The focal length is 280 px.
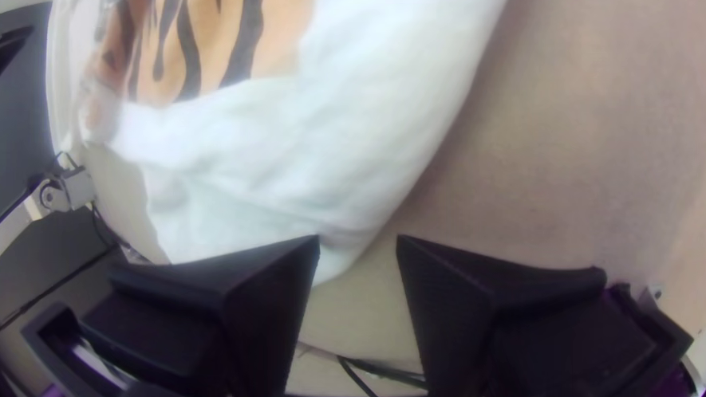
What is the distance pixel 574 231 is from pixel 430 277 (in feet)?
0.276

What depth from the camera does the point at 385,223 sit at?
12.8cm

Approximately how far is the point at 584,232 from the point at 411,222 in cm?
8.8

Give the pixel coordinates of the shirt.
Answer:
(297,164)

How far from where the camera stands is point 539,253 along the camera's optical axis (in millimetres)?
109

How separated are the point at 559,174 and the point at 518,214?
1.02 inches

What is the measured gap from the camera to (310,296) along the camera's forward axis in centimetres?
17.7

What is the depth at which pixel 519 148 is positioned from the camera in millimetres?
94

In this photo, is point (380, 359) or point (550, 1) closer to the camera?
point (550, 1)

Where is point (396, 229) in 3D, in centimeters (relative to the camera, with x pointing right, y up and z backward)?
(2.1, -1.5, -13.0)

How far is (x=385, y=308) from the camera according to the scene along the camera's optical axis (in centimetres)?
15.8

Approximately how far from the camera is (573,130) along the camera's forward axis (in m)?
0.082

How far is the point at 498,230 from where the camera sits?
0.112 m

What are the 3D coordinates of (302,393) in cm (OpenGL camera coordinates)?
(-6.7, -25.9, -28.9)

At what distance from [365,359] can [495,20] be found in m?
0.232

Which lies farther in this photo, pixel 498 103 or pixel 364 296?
pixel 364 296

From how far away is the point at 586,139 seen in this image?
8.0cm

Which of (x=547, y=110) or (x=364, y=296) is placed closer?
(x=547, y=110)
